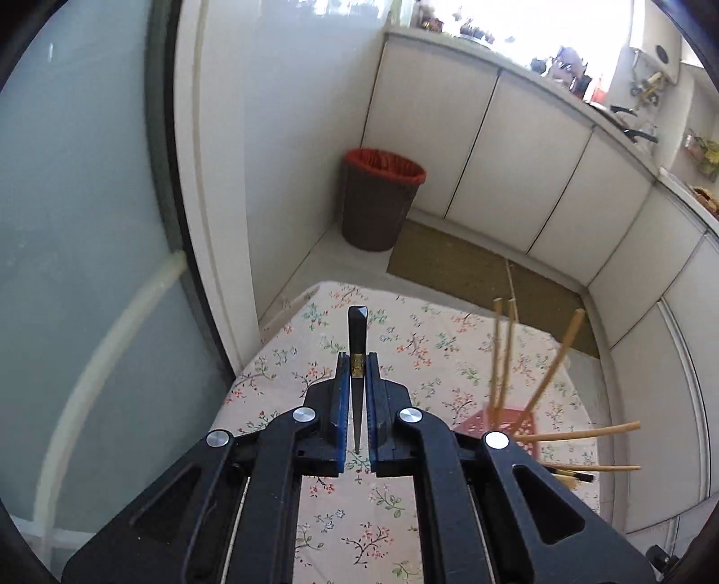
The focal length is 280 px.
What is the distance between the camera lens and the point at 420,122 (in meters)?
0.826

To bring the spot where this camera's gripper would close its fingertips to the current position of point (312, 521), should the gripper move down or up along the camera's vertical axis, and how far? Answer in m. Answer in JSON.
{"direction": "down", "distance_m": 0.205}

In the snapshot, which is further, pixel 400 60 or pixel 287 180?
pixel 400 60

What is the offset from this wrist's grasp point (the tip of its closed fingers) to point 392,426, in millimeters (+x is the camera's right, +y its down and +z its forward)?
(10, 5, -54)

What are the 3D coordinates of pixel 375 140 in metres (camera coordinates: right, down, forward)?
(0.059, -0.573, 0.926)

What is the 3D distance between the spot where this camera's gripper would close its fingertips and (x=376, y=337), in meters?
0.267

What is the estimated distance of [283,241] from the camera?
25.62 inches

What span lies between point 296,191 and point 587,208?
1075 millimetres

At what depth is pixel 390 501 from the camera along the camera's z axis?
245 mm

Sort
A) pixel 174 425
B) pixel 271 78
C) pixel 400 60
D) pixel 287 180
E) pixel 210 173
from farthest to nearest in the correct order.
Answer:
pixel 400 60 → pixel 287 180 → pixel 271 78 → pixel 174 425 → pixel 210 173

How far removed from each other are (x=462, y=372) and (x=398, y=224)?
2.090 ft

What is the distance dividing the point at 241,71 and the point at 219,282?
18.5cm

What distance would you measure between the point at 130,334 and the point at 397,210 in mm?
797

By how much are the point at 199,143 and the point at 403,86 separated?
2.956 feet

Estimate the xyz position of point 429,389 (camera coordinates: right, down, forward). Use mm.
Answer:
(94, 130, 352)

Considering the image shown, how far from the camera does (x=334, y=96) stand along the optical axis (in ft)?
1.821

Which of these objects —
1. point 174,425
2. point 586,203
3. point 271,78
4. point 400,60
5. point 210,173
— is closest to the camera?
point 210,173

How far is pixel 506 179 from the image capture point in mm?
862

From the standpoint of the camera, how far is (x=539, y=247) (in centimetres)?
99.5

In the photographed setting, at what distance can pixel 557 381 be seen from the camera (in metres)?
0.386

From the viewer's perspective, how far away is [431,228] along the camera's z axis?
3.720 feet

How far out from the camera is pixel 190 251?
0.606ft

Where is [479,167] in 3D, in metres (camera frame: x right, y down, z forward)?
(0.436, -0.460, 0.870)

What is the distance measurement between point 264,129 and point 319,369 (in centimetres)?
38.3

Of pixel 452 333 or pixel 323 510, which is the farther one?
pixel 452 333

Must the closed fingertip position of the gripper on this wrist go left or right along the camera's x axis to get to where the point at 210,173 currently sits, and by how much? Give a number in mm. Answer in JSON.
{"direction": "left", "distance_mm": 108}

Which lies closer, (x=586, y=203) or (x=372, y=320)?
(x=372, y=320)
